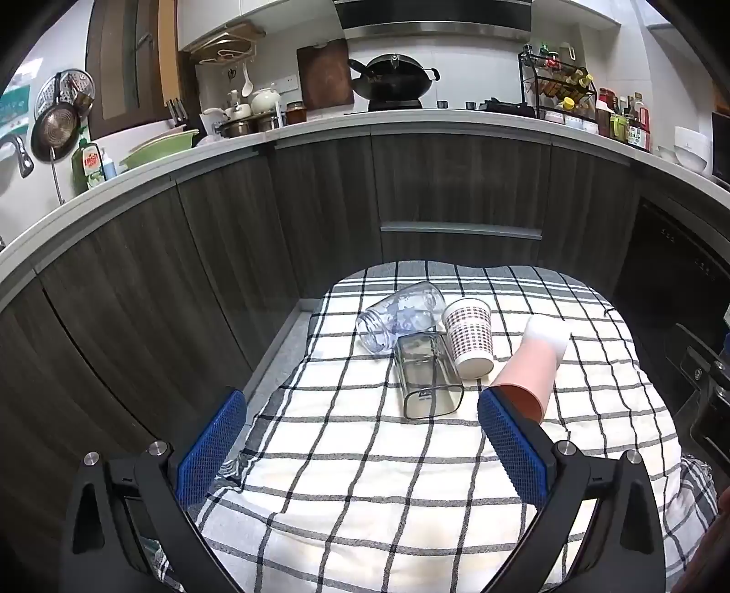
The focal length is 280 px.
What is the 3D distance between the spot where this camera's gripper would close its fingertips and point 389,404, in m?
0.21

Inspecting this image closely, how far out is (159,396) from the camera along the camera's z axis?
510mm

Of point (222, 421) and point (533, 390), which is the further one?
point (533, 390)

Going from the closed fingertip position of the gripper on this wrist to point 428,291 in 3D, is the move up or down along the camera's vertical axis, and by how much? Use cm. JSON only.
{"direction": "up", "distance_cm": 6.4}

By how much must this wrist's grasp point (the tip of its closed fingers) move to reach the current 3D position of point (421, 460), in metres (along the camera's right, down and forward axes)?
(0.063, 0.124, 0.130)

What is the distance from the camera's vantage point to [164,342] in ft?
1.75

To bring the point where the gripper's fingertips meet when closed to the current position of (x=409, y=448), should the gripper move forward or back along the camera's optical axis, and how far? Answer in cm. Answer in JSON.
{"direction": "forward", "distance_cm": 14.5}

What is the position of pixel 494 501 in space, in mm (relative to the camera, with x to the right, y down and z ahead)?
(131, 189, 207)

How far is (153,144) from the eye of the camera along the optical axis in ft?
2.03

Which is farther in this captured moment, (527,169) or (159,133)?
(159,133)

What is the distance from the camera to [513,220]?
0.83 metres

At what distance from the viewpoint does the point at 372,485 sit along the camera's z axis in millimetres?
243

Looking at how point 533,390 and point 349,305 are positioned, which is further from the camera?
point 349,305

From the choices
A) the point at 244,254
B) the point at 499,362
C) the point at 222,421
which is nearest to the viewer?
the point at 222,421

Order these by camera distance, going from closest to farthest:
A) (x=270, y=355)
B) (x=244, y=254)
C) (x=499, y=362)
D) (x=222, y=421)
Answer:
(x=222, y=421) < (x=499, y=362) < (x=244, y=254) < (x=270, y=355)

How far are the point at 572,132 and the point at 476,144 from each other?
0.35m

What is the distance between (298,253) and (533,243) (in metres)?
0.92

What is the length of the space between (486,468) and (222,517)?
281mm

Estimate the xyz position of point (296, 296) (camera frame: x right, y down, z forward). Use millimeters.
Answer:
(-293, -59, 1233)

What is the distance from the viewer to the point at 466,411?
30.3 cm

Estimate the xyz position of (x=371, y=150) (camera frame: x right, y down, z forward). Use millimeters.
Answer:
(29, -515, 801)

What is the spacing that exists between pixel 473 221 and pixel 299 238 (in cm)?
65.7

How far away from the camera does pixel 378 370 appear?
372mm

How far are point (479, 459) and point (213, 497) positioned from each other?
29.2 centimetres

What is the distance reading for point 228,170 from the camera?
0.69 metres

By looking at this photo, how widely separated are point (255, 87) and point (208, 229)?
1.12 metres

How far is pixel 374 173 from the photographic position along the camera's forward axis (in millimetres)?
849
